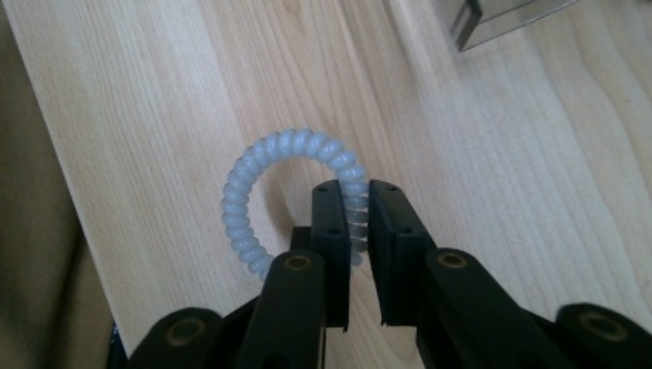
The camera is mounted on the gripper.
From the surface at x=276, y=192, how far is the surface at x=97, y=251 in inches?
Answer:
approx 3.3 inches
Range to the surface at x=97, y=251 in inches?
Answer:
Depth: 5.8 inches.
The surface at x=428, y=31 — depth in inches?
Answer:
5.6 inches, roughly.
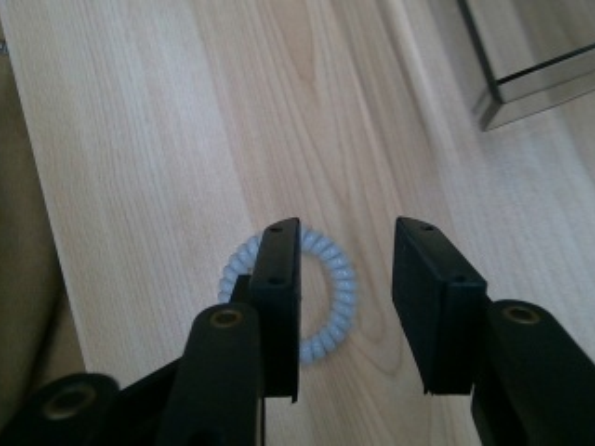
From the surface at x=452, y=253, how far is the surface at x=450, y=235 in inches?
Answer:
approx 3.1 inches
Range to the surface at x=450, y=235 in inches?
Answer:
Depth: 6.1 inches.
The surface at x=162, y=103 — depth in inches?
Answer:
6.7 inches, roughly.
